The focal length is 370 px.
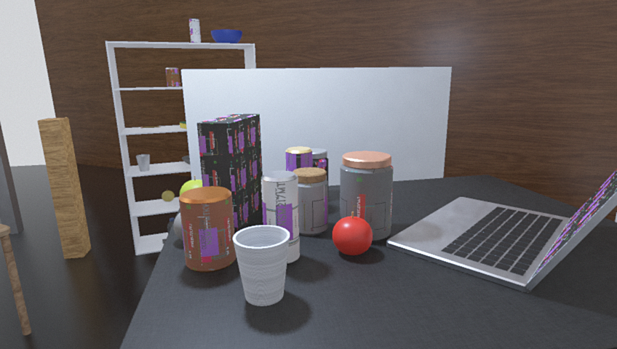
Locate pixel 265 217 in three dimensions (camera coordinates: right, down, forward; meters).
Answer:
(-0.061, 0.061, 0.536)

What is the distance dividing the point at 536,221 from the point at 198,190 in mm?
587

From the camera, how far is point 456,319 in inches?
16.57

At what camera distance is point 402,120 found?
1.213m

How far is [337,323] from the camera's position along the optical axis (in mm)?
418

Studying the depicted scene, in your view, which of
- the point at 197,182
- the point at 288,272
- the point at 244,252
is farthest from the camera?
the point at 197,182

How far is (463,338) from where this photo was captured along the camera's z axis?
0.390 m

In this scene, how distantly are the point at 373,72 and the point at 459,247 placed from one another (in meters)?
0.727

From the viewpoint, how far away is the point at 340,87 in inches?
45.19

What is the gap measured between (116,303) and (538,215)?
68.63 inches

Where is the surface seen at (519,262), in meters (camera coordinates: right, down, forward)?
(0.295, 0.124, 0.520)

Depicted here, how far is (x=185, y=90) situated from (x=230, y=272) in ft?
2.287

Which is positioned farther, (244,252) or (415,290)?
(415,290)

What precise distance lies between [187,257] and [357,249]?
9.79 inches

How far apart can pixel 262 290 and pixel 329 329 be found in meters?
0.092

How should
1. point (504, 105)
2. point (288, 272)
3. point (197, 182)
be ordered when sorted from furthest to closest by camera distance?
1. point (504, 105)
2. point (197, 182)
3. point (288, 272)

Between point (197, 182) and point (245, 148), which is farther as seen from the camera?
point (197, 182)

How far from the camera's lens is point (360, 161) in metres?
0.589

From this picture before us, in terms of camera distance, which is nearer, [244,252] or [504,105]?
[244,252]

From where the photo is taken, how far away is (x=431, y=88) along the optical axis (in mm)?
1205

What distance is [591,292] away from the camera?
469 millimetres

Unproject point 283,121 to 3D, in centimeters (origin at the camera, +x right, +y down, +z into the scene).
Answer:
(-7.7, -16.2, 114.0)

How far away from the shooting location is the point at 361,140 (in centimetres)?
120.3
